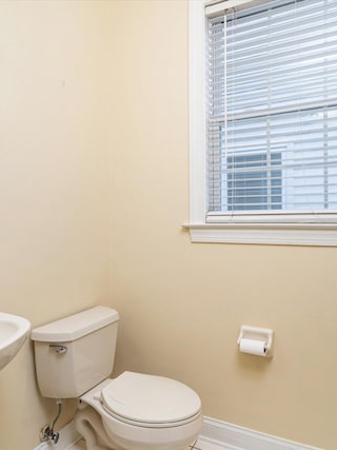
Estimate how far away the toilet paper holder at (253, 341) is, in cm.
153.1
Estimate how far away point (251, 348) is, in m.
1.505
